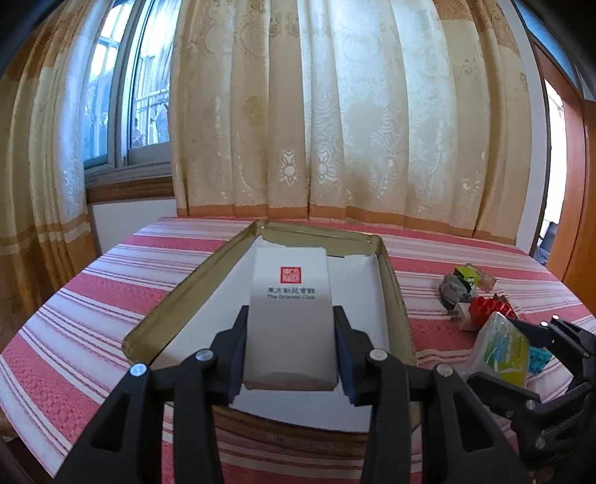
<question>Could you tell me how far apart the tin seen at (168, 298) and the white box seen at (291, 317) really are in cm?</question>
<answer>Estimated: 12.3cm.</answer>
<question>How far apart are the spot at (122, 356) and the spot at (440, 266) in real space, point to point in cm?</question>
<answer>Around 48.8cm.</answer>
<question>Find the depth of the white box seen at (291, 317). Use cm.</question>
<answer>The depth is 10.2cm.</answer>
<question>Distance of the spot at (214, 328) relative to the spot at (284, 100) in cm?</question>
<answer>approx 44.6cm</answer>
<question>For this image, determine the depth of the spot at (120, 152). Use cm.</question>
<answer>Estimated at 56.8cm.</answer>
